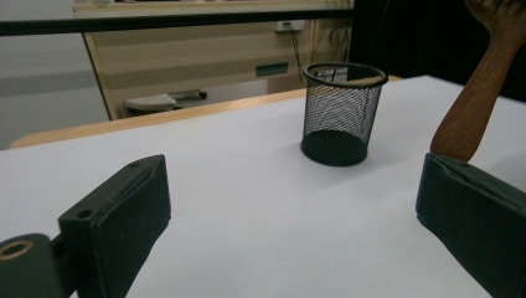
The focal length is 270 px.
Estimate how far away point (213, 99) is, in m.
2.146
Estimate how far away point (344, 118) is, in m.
0.282
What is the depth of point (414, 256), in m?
0.206
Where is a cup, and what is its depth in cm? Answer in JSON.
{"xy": [333, 137], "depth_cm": 29.7}
